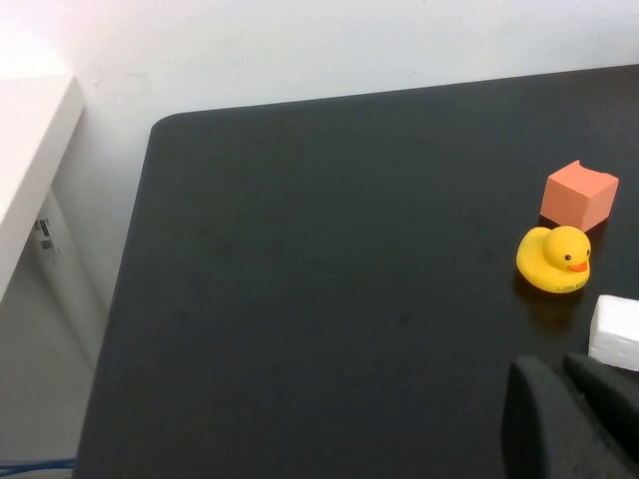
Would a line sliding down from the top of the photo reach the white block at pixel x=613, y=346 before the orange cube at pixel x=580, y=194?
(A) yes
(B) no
B
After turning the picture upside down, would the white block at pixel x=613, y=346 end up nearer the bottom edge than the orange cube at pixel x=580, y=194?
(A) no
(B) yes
A
